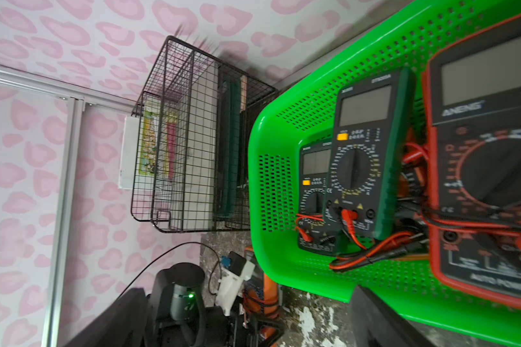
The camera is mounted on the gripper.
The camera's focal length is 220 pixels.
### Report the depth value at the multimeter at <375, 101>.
I'd estimate 9.4 inches.

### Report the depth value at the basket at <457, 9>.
I'd estimate 7.5 inches.

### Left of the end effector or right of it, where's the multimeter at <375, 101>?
I'm going with right.

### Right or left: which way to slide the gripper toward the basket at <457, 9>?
Right.

